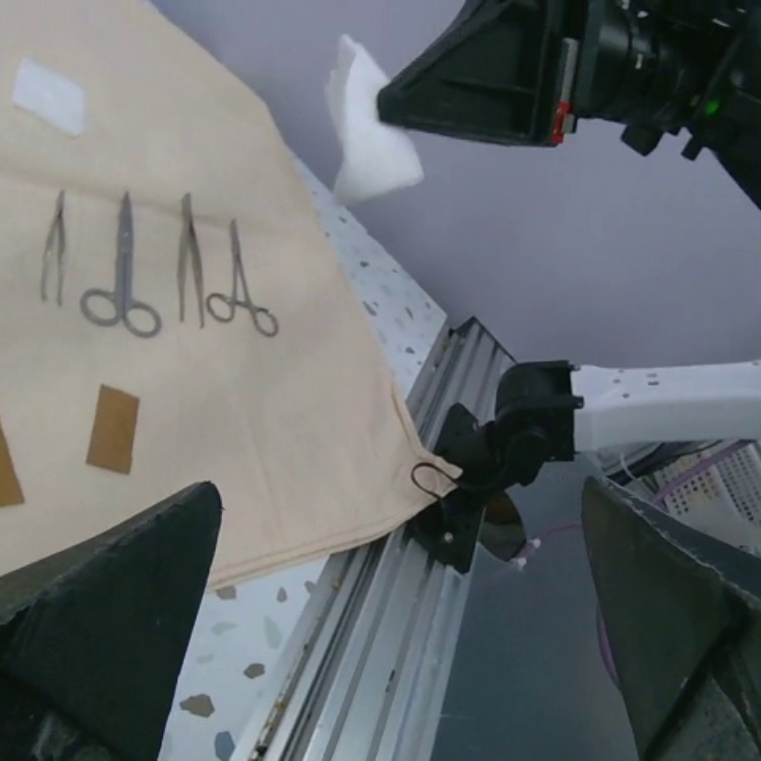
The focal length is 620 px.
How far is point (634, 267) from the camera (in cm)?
75.3
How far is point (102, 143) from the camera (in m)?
0.495
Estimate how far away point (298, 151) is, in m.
0.762
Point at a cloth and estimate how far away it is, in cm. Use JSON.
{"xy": [292, 419], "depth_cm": 48.8}
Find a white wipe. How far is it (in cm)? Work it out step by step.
Location: (381, 165)
Opposite edges: (337, 56), (382, 193)
Apparent span = sqrt((382 - 337)**2 + (193 - 56)**2) = 144 px
Actual span ~ 6.3 cm
Depth = focal length * actual span / apparent span = 620 * 6.3 / 144 = 27.1 cm
